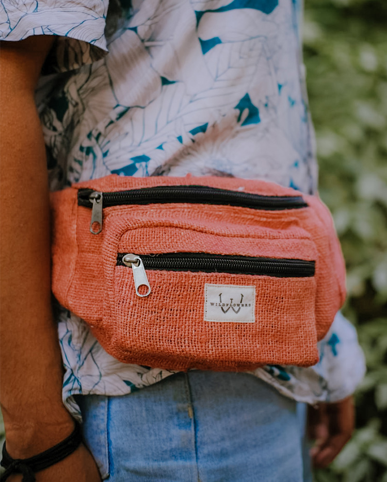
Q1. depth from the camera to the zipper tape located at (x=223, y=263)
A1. 50.7 cm

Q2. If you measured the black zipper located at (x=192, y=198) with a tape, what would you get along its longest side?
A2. 20.1 cm

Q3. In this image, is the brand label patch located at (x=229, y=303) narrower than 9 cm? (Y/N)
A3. Y

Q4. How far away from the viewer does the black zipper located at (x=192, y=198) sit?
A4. 52.9 cm

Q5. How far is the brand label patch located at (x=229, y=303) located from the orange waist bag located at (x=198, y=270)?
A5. 3.8 cm

